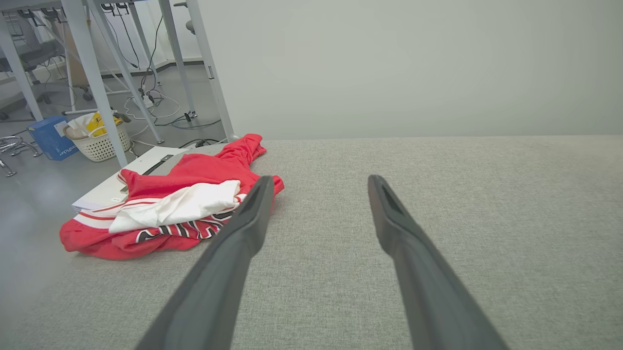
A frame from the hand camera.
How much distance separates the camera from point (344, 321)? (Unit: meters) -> approx. 0.201 m
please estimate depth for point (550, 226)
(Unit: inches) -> approx. 10.0 in
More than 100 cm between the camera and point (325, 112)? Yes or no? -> no
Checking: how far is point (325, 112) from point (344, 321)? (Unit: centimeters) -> approx. 55.7 cm
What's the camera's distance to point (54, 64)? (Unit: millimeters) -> approx. 2095 mm
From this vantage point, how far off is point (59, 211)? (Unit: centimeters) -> approx. 89.7 cm
